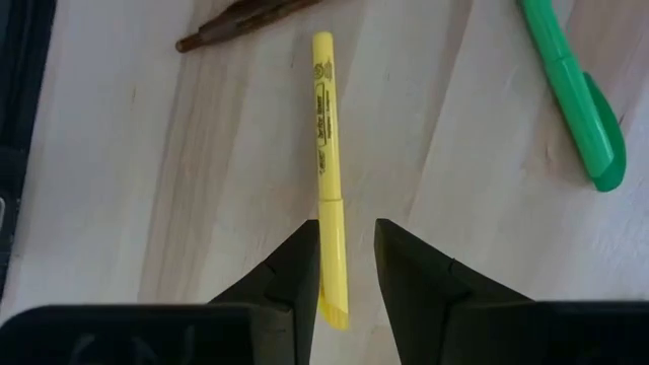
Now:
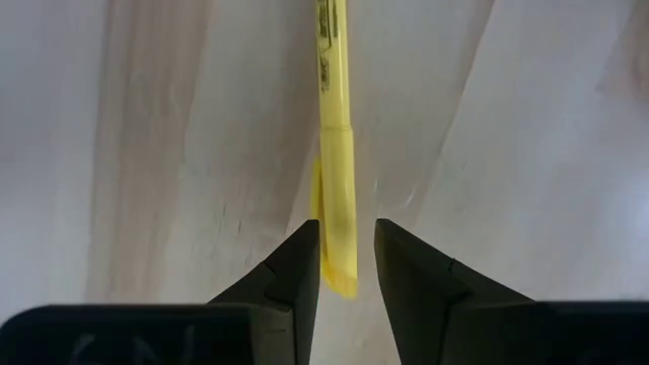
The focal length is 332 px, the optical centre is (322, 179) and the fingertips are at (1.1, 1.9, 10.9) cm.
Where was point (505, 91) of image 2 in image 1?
[455, 166]
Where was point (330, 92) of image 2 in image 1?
[326, 173]
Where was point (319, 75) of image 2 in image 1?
[318, 163]
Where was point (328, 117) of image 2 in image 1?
[324, 191]
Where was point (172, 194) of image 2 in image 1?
[207, 243]
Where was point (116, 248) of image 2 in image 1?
[159, 284]
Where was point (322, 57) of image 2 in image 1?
[320, 150]
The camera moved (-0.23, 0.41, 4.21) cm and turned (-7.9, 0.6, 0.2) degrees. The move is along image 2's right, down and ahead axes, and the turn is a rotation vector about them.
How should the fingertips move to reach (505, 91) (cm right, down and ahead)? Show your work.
Match in image 1: (455, 166)
Lens distortion: small
Corrected for the turn = (455, 166) rotated by (7.9, -0.6, -0.2) degrees = (453, 119)
Parallax in x = 453 − 505 = -52 px
Pixels from centre = 453 − 322 = 131 px
Depth = (focal length × move right − pixels from centre × move ahead) ÷ parallax = (332 × (-0.23) − 131 × 4.21) ÷ (-52) = (-76.36 − 551.51) ÷ (-52) = -627.87 ÷ (-52) = 12.1 cm
Right of the camera = (x − centre x) × depth ÷ focal length = (505 − 322) × 12.1 ÷ 332 = 6.7 cm
Down from the camera = (y − centre y) × depth ÷ focal length = (91 − 179) × 12.1 ÷ 332 = -3.2 cm
From the fingertips = (right, down, depth) − fingertips = (6.7, -3.2, 12.1) − (1.1, 1.9, 10.9) = (5.6, -5.1, 1.2) cm
Is that point where the fingertips would close? no
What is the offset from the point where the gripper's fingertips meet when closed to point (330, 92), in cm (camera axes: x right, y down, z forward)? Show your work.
Match in image 1: (326, 173)
Lens distortion: small
Corrected for the turn = (326, 173) rotated by (7.9, -0.6, -0.2) degrees = (322, 127)
Parallax in y = 127 − 92 = 35 px
Pixels from centre = 127 − 179 = -52 px
Depth = (focal length × move down − pixels from centre × move ahead) ÷ parallax = (332 × 0.41 − (-52) × 4.21) ÷ 35 = (136.12 − (-218.92)) ÷ 35 = 355.04 ÷ 35 = 10.1 cm
Right of the camera = (x − centre x) × depth ÷ focal length = (330 − 322) × 10.1 ÷ 332 = 0.2 cm
Down from the camera = (y − centre y) × depth ÷ focal length = (92 − 179) × 10.1 ÷ 332 = -2.6 cm
From the fingertips = (right, down, depth) − fingertips = (0.2, -2.6, 10.1) − (1.1, 1.9, 10.9) = (-0.9, -4.5, -0.8) cm
Is that point where the fingertips would close? no
